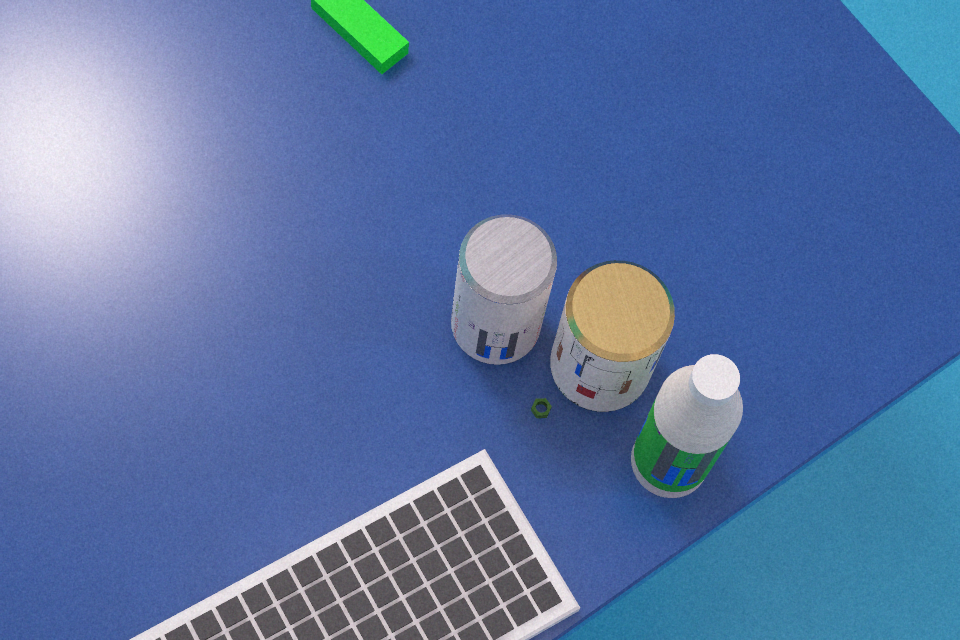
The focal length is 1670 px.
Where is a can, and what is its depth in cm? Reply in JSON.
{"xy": [611, 335], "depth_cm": 111.4}
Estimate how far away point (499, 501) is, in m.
1.162
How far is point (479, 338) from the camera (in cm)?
117.5
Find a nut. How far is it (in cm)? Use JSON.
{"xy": [545, 404], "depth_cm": 120.5}
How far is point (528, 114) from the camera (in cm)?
129.9
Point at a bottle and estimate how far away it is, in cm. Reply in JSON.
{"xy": [688, 427], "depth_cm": 106.9}
